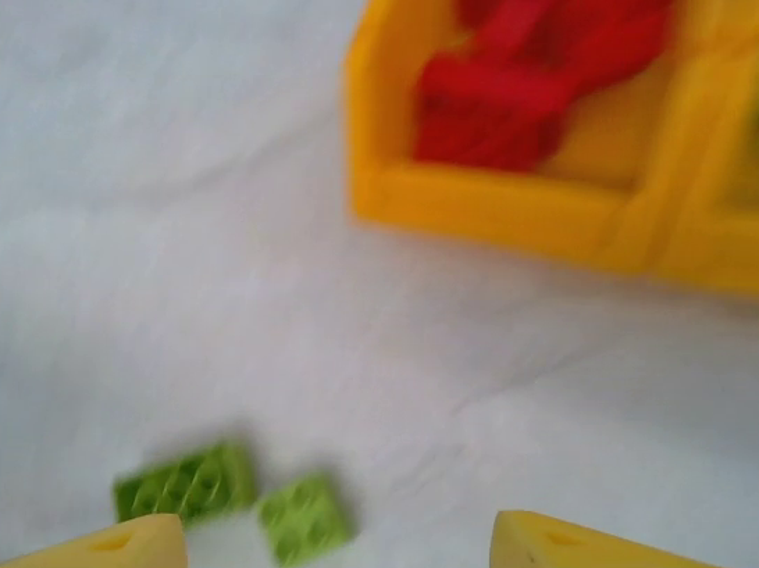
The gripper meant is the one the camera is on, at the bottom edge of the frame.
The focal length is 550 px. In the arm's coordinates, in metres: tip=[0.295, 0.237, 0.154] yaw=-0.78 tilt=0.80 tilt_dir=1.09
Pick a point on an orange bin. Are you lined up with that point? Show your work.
Orange bin: at (502, 214)
Going straight down, the gripper lands at: (437, 517)
Gap right in the picture ≈ 0.037 m
Gap up in the picture ≈ 0.112 m
Picture right, in the arm's axes = (cos(yaw), sin(yaw)) = (cos(-0.78), sin(-0.78)) = (0.711, -0.703)
Picture up, in the arm's axes = (-sin(yaw), cos(yaw)) = (0.703, 0.711)
Move = gap right × picture right + gap up × picture up = 0.037 × (0.711, -0.703) + 0.112 × (0.703, 0.711) = (0.105, 0.054) m
Goal = tip + move = (0.295, 0.237) + (0.105, 0.054) = (0.400, 0.291) m
Distance to move = √(0.105² + 0.054²) = 0.118 m
Lined up (within 0.02 m)? 0.118 ≥ 0.02, so no
